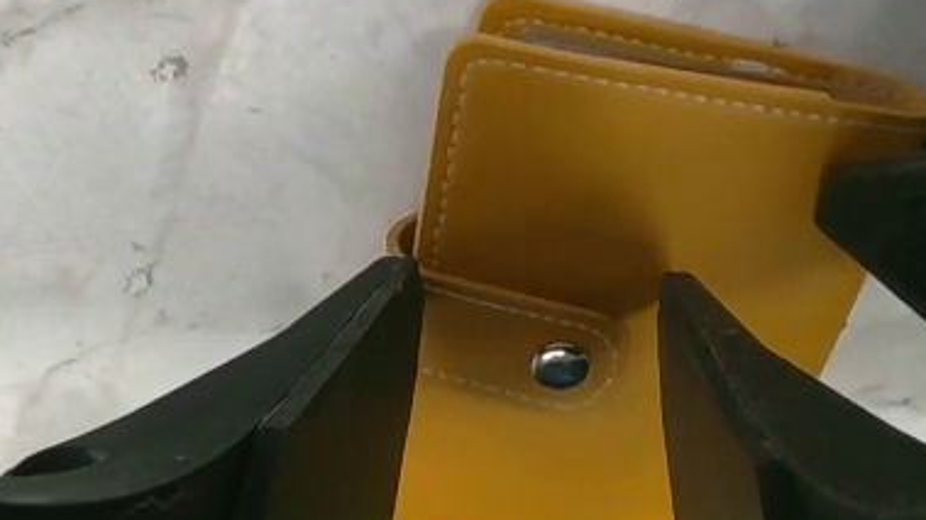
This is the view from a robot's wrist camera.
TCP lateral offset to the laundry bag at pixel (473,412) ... Not in the image.
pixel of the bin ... Not in frame.
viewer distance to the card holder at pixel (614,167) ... 0.145 m.
